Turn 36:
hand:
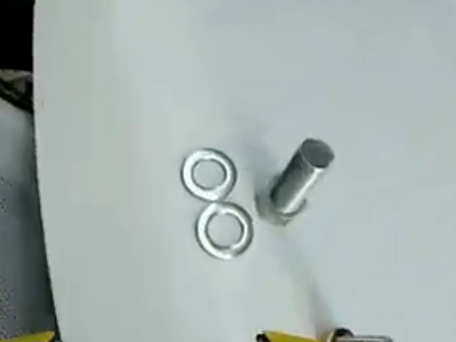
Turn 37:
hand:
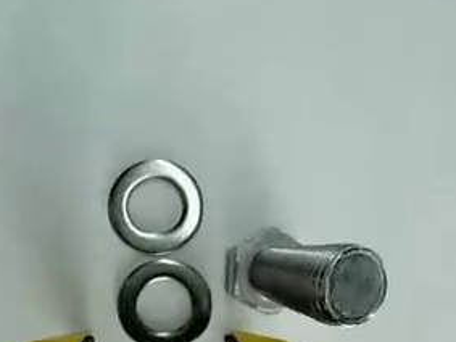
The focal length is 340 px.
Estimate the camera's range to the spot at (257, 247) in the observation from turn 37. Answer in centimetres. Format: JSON {"value_cm": 12.7}
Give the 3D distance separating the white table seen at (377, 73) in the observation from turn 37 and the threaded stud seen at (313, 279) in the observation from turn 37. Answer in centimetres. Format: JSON {"value_cm": 13.9}
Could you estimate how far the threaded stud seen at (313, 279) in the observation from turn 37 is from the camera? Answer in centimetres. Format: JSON {"value_cm": 7.5}
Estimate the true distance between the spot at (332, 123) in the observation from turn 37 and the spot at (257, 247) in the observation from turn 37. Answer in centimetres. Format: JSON {"value_cm": 7.1}
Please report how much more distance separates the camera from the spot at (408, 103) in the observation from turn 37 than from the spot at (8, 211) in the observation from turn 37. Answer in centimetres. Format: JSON {"value_cm": 5.5}
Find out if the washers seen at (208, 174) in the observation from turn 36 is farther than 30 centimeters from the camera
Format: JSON {"value": false}
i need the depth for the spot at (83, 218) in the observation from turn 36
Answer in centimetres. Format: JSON {"value_cm": 20.0}
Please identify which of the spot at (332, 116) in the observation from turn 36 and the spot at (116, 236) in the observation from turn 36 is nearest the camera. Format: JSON {"value": "spot at (116, 236) in the observation from turn 36"}
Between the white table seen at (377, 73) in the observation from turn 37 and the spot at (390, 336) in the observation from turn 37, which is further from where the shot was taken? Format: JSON {"value": "white table seen at (377, 73) in the observation from turn 37"}
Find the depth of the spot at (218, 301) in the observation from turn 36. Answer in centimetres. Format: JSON {"value_cm": 19.0}
